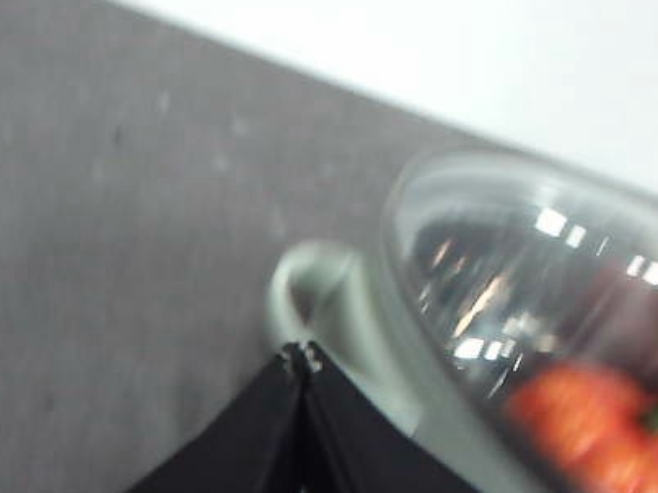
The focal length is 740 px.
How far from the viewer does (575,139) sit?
0.912 m

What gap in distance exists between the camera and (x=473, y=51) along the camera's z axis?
82.5cm

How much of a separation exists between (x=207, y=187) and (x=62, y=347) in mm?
198

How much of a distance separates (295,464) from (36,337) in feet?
0.843

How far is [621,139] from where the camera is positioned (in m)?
0.921

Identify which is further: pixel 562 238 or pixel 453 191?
pixel 562 238

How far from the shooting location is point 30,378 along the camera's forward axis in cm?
31.6

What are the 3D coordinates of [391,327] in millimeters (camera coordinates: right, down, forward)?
(19, 25, 228)

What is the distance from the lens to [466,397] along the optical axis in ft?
0.661

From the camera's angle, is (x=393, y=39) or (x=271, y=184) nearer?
(x=271, y=184)

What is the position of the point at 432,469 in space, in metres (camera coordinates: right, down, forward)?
(0.012, 0.026, 0.088)

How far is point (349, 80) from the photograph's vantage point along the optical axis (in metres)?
0.823

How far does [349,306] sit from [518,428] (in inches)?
2.87

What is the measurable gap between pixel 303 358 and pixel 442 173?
0.212 meters

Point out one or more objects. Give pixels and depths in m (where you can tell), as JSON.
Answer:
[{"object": "pumpkin", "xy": [614, 441], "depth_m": 0.294}, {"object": "lid", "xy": [533, 298]}]

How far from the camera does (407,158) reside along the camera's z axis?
2.360ft

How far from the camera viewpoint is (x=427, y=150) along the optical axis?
0.761 meters

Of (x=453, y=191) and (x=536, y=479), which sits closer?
(x=536, y=479)
